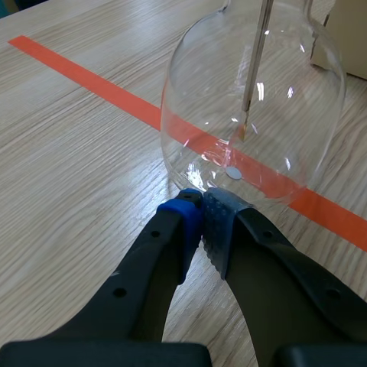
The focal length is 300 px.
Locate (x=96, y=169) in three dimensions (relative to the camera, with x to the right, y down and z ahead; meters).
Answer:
(-0.060, -0.009, 0.205)

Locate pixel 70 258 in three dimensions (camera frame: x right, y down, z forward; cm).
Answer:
(-6.3, 4.1, 16.5)

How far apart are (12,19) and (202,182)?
0.342m

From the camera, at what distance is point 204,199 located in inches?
4.74

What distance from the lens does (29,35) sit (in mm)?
334

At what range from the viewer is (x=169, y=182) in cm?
19.7

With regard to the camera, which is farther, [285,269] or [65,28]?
[65,28]

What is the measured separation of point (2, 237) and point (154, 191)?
0.307 feet

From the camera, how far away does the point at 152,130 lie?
0.229m

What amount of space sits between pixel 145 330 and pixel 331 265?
129 millimetres

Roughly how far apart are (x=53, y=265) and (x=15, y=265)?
0.070 feet

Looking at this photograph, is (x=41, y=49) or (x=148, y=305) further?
(x=41, y=49)

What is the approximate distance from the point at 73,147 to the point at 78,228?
2.82 inches

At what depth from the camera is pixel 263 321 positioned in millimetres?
85

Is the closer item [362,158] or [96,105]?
[362,158]

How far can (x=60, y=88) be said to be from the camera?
0.879 ft

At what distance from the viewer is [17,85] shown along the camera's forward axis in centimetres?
27.3

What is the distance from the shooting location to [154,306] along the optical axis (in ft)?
0.230

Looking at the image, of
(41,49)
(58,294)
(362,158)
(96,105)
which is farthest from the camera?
(41,49)

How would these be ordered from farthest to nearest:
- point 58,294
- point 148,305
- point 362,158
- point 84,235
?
point 362,158
point 84,235
point 58,294
point 148,305

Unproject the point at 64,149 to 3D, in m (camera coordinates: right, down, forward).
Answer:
(-0.087, -0.025, 0.218)

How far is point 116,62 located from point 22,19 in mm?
166

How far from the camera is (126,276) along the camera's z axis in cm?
7.0
